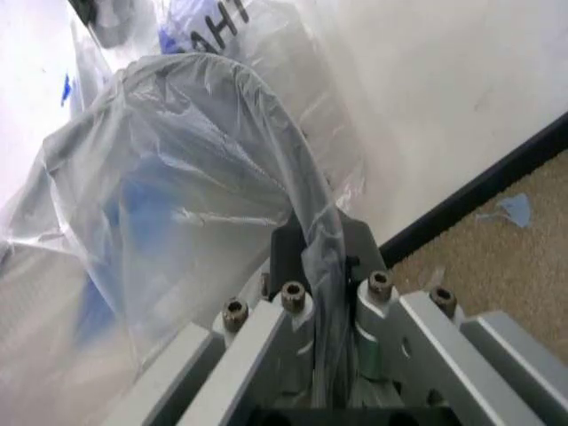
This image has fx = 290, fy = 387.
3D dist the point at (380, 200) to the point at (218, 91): 41.3 centimeters
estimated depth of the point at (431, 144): 45.8 centimeters
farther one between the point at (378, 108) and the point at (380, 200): The point at (380, 200)
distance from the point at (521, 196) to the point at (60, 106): 71.0 centimeters
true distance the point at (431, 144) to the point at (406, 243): 15.5 centimeters
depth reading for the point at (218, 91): 13.7 centimeters
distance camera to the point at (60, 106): 37.5 centimeters
